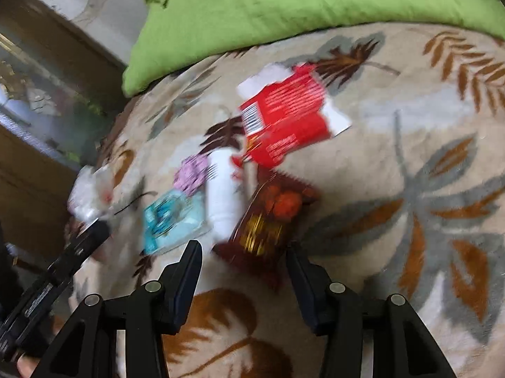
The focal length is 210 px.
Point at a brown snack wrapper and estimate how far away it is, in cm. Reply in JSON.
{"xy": [255, 247], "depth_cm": 12.6}
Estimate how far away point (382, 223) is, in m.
0.106
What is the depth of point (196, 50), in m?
0.342
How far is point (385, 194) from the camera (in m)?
0.111
